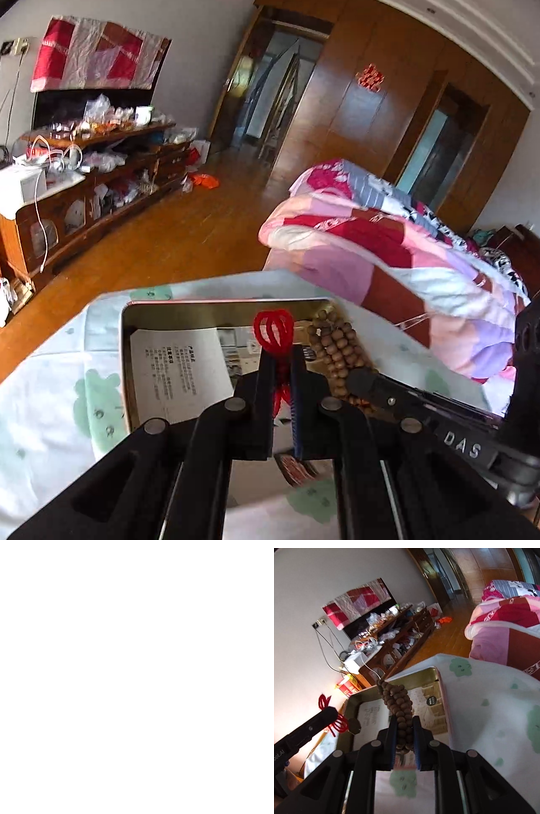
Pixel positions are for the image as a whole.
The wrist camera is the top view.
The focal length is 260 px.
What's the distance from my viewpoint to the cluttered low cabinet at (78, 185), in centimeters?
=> ~81.2 cm
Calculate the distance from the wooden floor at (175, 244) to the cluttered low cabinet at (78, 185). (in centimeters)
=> ~63.7 cm
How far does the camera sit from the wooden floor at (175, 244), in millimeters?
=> ~1344 mm
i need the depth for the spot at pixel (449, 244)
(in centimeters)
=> ~113.7 cm
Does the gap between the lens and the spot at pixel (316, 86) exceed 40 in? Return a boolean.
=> true
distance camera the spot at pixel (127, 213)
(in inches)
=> ~51.9 in
